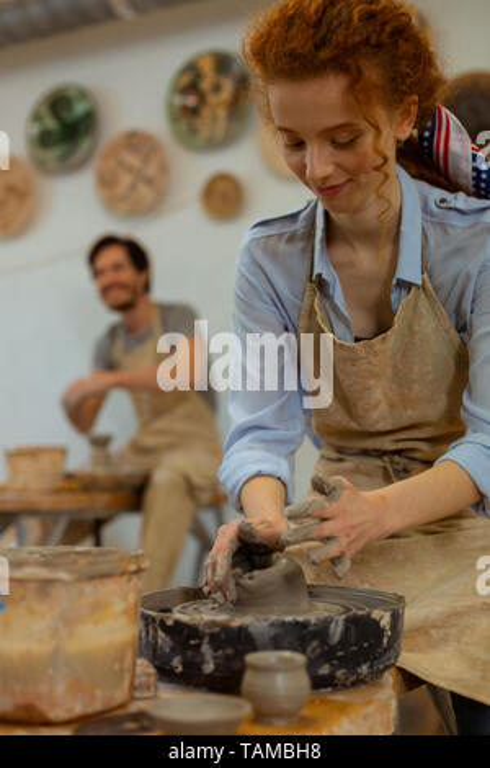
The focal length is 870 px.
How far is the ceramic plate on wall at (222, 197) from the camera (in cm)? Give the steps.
Edges: (222, 172), (222, 222)
Real size ≈ 26.1 cm
Size in the image = 222 - 172 = 50 px
Distance = focal length * real size / size in the image = 870 * 26.1 / 50 = 454.1 cm
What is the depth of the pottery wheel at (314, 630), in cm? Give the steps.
Edges: (140, 640), (401, 637)
Real size ≈ 30.9 cm
Size in the image = sqrt((401 - 140)^2 + (640 - 637)^2) = 261 px
Distance = focal length * real size / size in the image = 870 * 30.9 / 261 = 103.0 cm
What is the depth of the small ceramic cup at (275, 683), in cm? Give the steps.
Edges: (275, 651), (276, 723)
Real size ≈ 7.4 cm
Size in the image = sqrt((276 - 275)^2 + (723 - 651)^2) = 72 px
Distance = focal length * real size / size in the image = 870 * 7.4 / 72 = 89.4 cm
